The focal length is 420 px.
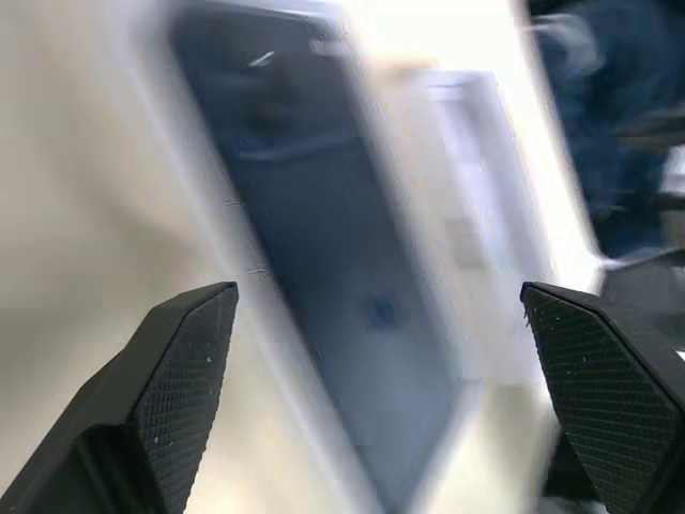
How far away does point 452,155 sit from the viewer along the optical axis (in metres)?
0.232

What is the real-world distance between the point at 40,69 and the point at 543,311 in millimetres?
122

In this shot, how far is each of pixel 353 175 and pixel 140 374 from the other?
0.107 m

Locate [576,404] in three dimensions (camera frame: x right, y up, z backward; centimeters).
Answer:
(4.4, -2.7, -8.0)

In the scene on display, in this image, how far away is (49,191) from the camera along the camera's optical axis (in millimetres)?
89

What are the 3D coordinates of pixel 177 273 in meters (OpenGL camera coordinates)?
(-0.041, -0.003, -0.103)

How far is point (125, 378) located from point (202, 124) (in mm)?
68

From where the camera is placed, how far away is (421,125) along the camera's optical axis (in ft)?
0.687

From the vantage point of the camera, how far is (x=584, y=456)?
0.078 metres

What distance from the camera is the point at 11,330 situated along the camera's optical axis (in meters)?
0.080

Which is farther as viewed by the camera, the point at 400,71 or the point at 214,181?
the point at 400,71

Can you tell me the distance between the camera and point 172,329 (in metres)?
0.071

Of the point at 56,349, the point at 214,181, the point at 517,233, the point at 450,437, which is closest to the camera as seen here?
the point at 56,349

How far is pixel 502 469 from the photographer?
0.725ft

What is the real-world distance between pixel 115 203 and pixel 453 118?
19.4cm

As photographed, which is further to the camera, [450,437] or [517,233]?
[517,233]

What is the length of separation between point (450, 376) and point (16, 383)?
158 mm

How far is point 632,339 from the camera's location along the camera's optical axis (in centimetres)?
6.8

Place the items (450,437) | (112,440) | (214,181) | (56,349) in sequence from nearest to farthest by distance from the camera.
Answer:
1. (112,440)
2. (56,349)
3. (214,181)
4. (450,437)

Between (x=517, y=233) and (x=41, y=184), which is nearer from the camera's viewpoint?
(x=41, y=184)

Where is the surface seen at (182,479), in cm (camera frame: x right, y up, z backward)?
(-2.6, -3.6, -6.8)

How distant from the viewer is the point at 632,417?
65mm

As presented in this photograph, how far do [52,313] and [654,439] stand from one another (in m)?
0.108
